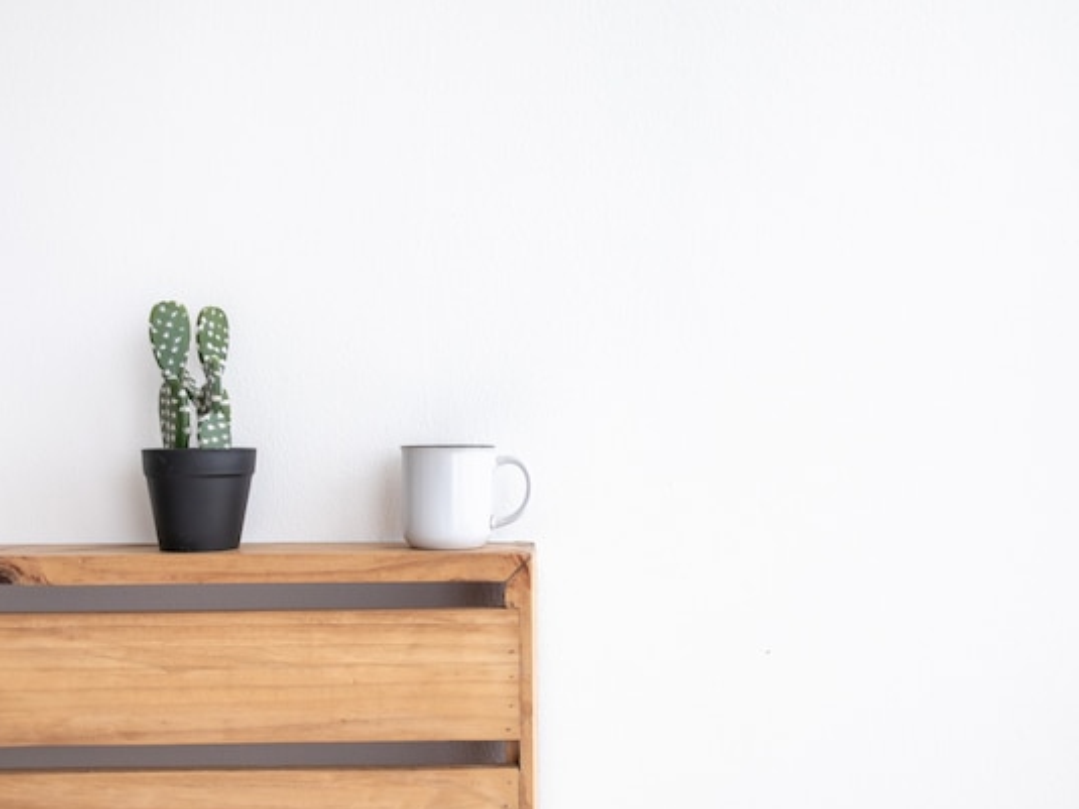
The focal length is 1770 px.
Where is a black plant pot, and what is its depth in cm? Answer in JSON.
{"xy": [198, 497], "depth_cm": 151.6}
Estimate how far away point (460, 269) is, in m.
1.641
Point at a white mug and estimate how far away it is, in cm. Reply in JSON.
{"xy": [454, 495], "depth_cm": 152.7}
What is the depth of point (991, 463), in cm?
166.2
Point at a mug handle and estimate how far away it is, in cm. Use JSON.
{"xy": [523, 499], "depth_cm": 163.6}
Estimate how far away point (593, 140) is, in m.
1.648
